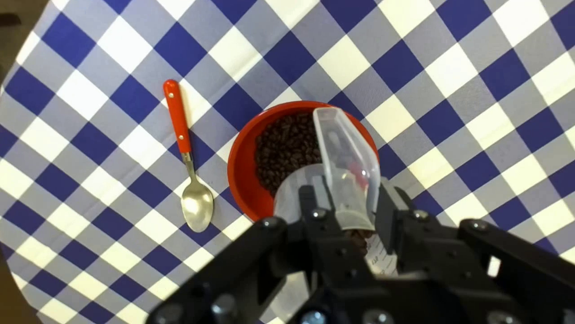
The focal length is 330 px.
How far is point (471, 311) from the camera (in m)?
0.075
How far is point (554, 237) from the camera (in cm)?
46.9
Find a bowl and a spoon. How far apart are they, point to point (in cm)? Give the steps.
Bowl: at (246, 180), depth ~ 40.0 cm
Spoon: at (186, 157), depth ~ 41.2 cm
Difference in the image plane ~ 8.2 cm
Depth difference = 41.2 - 40.0 = 1.2 cm
Distance = sqrt(difference in the image plane**2 + depth difference**2) = sqrt(8.2**2 + 1.2**2) = 8.3 cm
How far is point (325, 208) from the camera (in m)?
0.134
